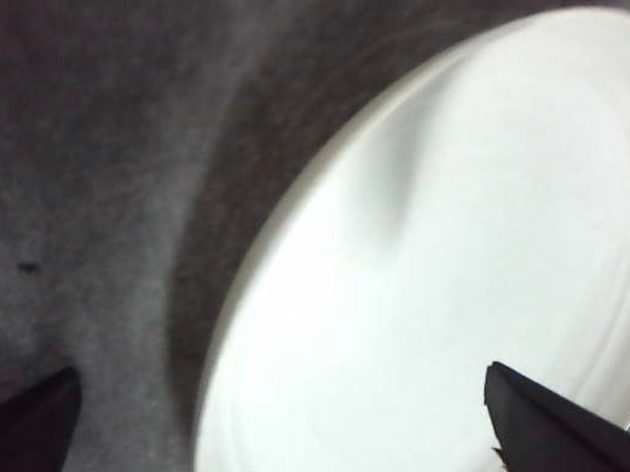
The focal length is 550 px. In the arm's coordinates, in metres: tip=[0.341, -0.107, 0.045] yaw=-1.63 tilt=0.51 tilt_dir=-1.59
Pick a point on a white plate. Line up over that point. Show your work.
White plate: at (473, 225)
Spot straight below the gripper: (246, 338)
Error right in the image: about 0.078 m
Error up in the image: about 0.020 m
Image right, in the arm's axes = (cos(yaw), sin(yaw)) = (cos(-1.63), sin(-1.63)) = (-0.059, -0.998)
Image up, in the arm's axes = (-sin(yaw), cos(yaw)) = (0.998, -0.059)
Move = error right * image right + error up * image up = 0.078 * (-0.059, -0.998) + 0.020 * (0.998, -0.059) = (0.015, -0.079) m
Goal = tip + move = (0.341, -0.107) + (0.015, -0.079) = (0.356, -0.186) m
Length of the move = sqrt(0.015^2 + (-0.079)^2) = 0.080 m
Lined up before moving (within 0.02 m)? 0.080 >= 0.02, so no
